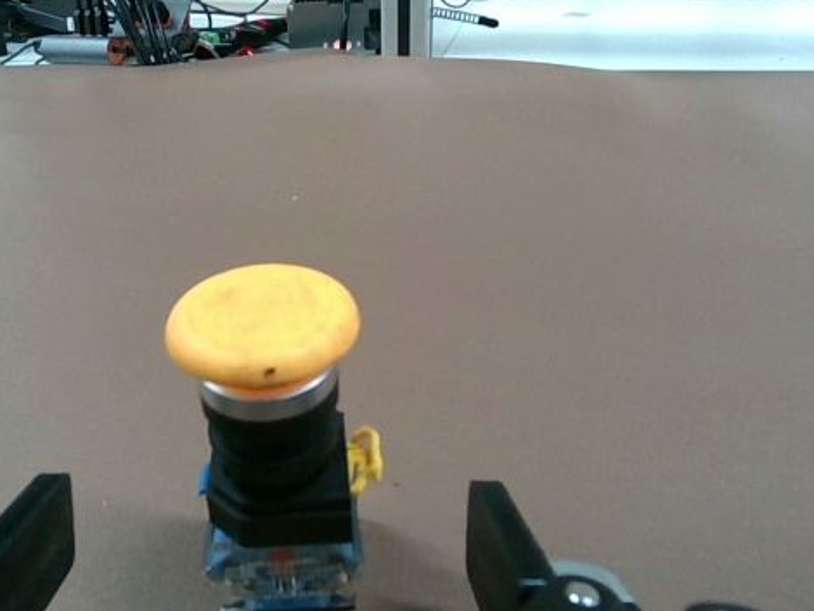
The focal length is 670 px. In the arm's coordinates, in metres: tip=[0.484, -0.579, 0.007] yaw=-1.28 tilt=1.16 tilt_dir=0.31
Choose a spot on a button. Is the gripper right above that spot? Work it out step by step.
Button: at (264, 329)
Spot straight below the gripper: (271, 517)
Error right in the picture ≈ 0.006 m
Error up in the picture ≈ -0.009 m (measured in the arm's xy plane; from this camera angle, the point appears above the landing spot)
Picture right, in the arm's axes = (cos(yaw), sin(yaw)) = (cos(-1.28), sin(-1.28)) = (0.287, -0.958)
Picture up, in the arm's axes = (-sin(yaw), cos(yaw)) = (0.958, 0.287)
Move = error right · picture right + error up · picture up = 0.006 · (0.287, -0.958) + (-0.009) · (0.958, 0.287) = (-0.007, -0.008) m
Target = tip + move = (0.484, -0.579) + (-0.007, -0.008) = (0.477, -0.587) m
Distance to move = √((-0.007)² + (-0.008)²) = 0.011 m
Lined up (within 0.02 m)? 0.011 < 0.02, so yes
